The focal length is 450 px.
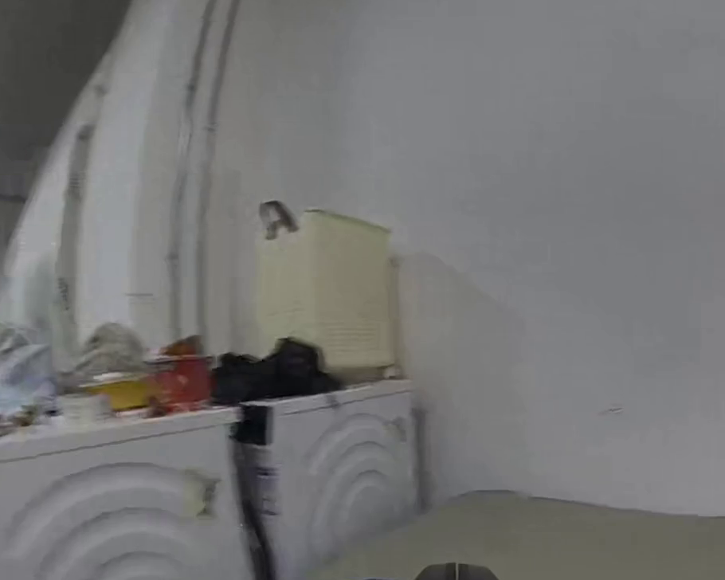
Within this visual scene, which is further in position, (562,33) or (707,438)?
(562,33)

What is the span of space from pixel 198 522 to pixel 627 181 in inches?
52.25

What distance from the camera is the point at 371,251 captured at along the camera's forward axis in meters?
1.436

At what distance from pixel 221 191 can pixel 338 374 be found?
1.105 meters

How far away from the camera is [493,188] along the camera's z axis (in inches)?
53.95

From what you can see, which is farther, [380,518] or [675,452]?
[380,518]

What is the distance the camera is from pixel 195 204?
6.051 feet

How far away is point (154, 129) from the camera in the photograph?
5.705 ft

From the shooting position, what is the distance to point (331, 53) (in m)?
1.966

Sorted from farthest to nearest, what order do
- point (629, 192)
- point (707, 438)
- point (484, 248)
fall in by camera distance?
point (484, 248) → point (629, 192) → point (707, 438)

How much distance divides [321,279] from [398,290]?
0.399 m

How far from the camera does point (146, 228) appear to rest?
169.4 cm

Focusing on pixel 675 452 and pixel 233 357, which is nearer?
pixel 675 452

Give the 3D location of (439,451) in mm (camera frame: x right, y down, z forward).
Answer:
(245, 529, 1402)

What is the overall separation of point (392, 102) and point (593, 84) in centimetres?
75.8

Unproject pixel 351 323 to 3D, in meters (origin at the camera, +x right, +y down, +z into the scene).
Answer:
(-0.032, 0.097, 1.324)

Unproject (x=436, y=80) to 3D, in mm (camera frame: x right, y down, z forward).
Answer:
(234, -782, 1564)

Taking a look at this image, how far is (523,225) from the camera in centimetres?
129.3

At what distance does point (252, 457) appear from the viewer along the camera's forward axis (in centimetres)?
93.9

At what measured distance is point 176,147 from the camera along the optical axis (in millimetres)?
1804

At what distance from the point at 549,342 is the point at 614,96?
2.551ft

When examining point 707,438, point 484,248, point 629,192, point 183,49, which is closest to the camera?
point 707,438

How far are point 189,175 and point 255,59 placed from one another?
72.8 cm
